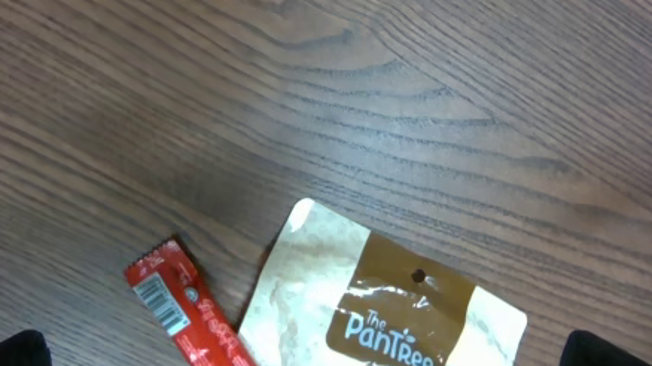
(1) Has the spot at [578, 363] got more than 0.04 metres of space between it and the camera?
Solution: yep
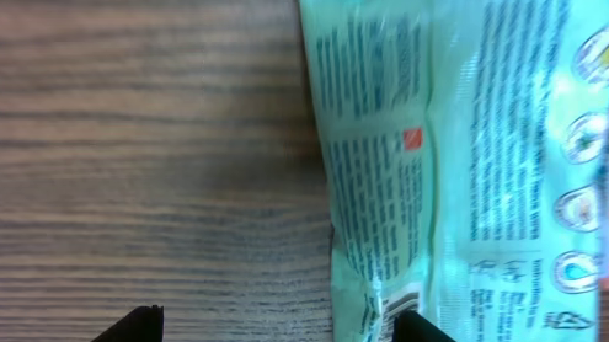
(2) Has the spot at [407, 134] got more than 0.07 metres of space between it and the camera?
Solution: yep
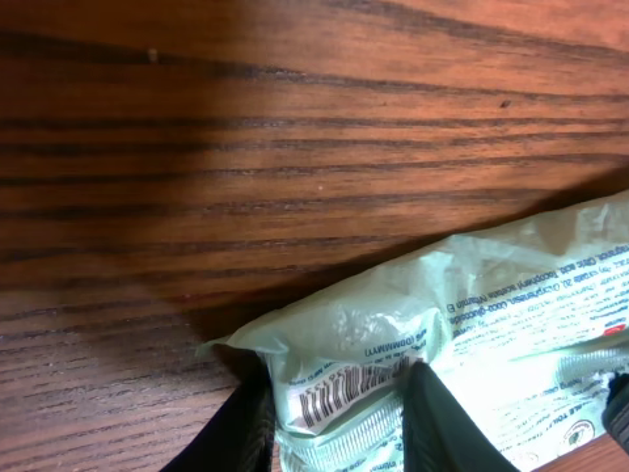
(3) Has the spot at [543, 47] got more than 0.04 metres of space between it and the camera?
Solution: yep
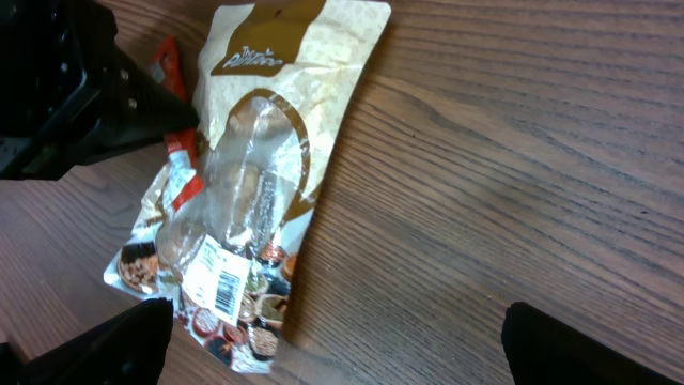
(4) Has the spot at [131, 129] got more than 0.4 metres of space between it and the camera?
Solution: nope
